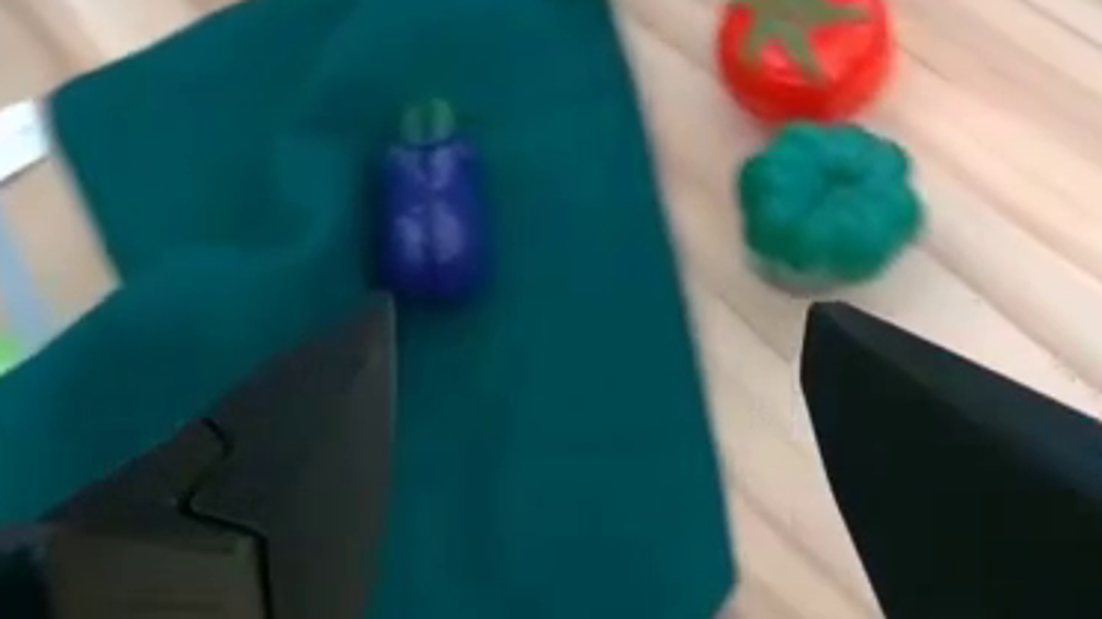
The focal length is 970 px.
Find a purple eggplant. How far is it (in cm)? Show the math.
Position in the image: (436, 247)
Opposite edges: (380, 201), (484, 201)
Size in pixels = 484 − 380 = 104 px
Actual size ≈ 3.3 cm
Depth = focal length × actual size / size in pixels = 970 × 3.3 / 104 = 30.8 cm
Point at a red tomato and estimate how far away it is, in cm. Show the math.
Position in the image: (807, 39)
Opposite edges: (717, 41), (889, 33)
Size in pixels = √((889 − 717)² + (41 − 33)²) = 172 px
Actual size ≈ 5.1 cm
Depth = focal length × actual size / size in pixels = 970 × 5.1 / 172 = 28.8 cm
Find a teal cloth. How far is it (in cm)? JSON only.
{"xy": [555, 552], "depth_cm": 26.9}
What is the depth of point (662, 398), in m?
0.28
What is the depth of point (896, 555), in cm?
8.9
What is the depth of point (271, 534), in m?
0.06
